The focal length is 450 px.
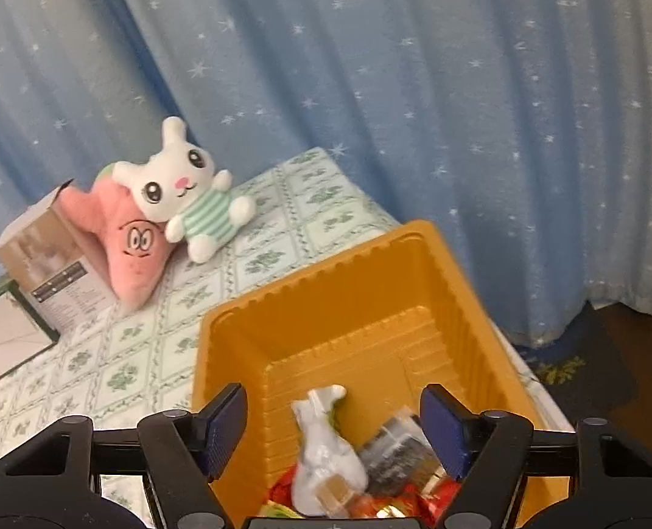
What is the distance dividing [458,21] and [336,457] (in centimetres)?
71.3

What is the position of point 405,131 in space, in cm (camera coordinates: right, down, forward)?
(15.0, -25.5, 83.6)

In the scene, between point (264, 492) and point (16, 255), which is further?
point (16, 255)

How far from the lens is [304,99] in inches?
31.06

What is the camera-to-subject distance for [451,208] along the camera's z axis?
92.5 centimetres

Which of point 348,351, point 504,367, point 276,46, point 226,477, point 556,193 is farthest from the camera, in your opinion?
point 556,193

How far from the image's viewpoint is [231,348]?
15.58 inches

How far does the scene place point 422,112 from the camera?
0.811 meters

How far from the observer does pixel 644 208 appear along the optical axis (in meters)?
0.888

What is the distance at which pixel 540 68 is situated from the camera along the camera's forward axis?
2.425 ft

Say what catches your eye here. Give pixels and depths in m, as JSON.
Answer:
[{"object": "dark packet", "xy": [396, 451], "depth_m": 0.273}]

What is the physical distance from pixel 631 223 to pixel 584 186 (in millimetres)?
176

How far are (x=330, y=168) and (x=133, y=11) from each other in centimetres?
43.2

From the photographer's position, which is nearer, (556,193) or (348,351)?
(348,351)

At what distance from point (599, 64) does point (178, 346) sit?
0.899 meters

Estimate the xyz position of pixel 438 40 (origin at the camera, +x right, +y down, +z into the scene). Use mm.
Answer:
(193, -392, 711)

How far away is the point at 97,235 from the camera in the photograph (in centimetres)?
63.5

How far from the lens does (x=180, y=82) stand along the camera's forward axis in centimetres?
70.6
